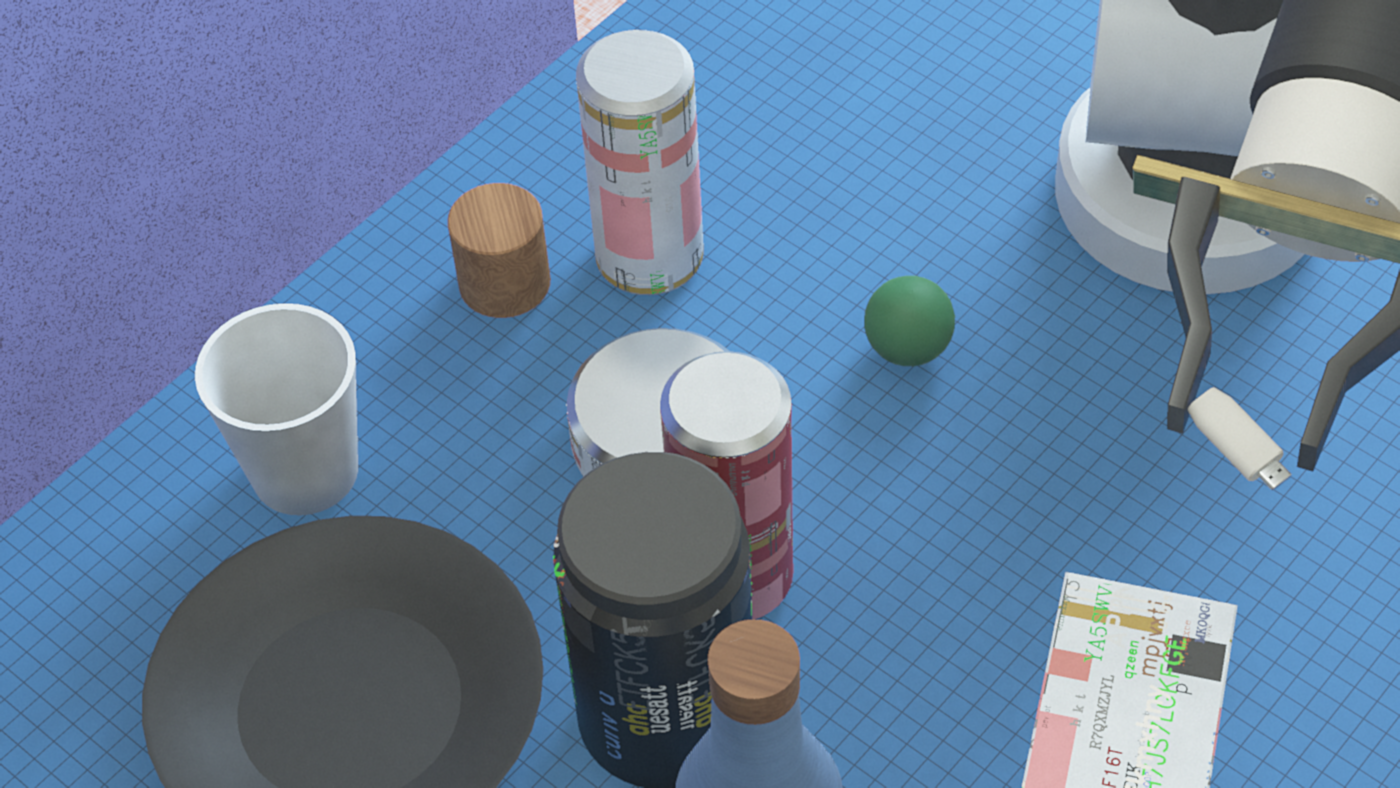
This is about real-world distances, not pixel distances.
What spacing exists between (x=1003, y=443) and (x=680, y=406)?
0.21m

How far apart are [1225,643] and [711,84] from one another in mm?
550

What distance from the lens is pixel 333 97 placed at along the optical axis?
5.198 feet

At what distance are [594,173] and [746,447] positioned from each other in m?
0.21

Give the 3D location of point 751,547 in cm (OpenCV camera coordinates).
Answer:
(2.2, 6.4, 103.9)

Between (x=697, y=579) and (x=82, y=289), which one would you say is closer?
(x=697, y=579)

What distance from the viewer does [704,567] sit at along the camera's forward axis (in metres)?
0.93

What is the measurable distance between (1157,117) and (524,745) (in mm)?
399

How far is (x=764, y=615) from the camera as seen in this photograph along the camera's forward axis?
1086mm

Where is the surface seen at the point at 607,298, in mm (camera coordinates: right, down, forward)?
(-45, -46, 1203)

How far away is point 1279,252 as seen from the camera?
1176 millimetres

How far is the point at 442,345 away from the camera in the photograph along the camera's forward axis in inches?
46.83

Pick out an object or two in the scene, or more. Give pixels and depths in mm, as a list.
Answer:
- plug (1239, 438): 787 mm
- cup (284, 386): 1136 mm

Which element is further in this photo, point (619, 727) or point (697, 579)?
point (619, 727)

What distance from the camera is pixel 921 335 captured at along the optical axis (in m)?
1.14

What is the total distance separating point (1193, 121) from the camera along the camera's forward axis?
1.12m

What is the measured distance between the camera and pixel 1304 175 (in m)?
0.80

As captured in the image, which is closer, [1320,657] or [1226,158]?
[1320,657]
